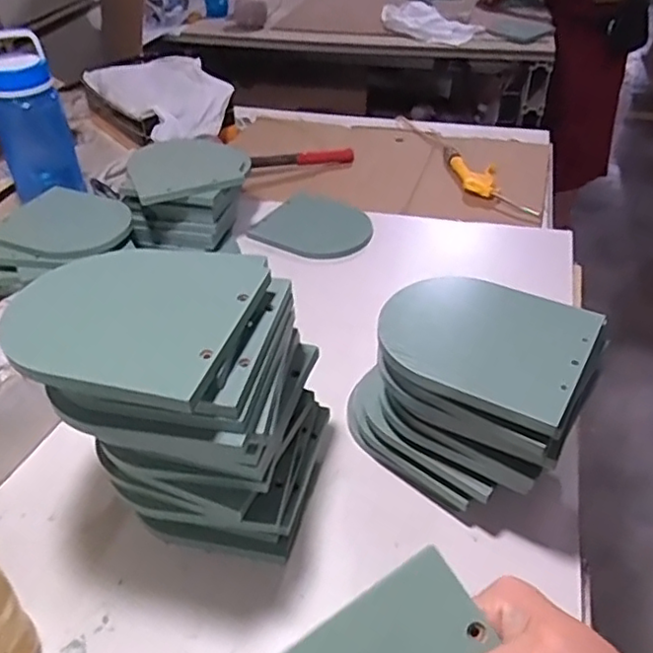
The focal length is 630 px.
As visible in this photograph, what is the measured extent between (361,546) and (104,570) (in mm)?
230

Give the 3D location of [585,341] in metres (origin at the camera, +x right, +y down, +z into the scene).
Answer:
(0.215, 0.013, 0.520)

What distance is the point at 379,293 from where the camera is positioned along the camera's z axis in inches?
36.13

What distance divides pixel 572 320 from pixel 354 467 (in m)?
0.258

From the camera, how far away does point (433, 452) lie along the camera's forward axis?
0.558 m

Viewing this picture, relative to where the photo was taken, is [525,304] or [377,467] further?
[377,467]

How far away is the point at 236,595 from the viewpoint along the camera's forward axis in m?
0.535

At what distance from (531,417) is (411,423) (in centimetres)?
12.6

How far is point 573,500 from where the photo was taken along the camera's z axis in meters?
0.598

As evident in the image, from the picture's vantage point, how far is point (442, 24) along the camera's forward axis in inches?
78.46

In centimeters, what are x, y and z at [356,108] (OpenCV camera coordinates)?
(12.0, -87.3, 249.9)

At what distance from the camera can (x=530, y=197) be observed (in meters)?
1.384

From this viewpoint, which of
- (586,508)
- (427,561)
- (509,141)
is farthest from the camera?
(586,508)

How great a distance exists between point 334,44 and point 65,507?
5.703 ft

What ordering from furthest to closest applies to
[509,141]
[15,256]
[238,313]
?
[509,141] > [15,256] > [238,313]

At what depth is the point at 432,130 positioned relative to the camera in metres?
1.394

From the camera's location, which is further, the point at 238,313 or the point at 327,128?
the point at 327,128

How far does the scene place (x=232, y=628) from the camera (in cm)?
51.2

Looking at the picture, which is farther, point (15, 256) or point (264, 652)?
point (15, 256)

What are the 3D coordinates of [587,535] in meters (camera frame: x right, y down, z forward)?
(0.649, 0.519, 1.555)

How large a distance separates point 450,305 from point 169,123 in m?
0.860

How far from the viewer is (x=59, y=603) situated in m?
0.531

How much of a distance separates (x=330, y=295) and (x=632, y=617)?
1111mm
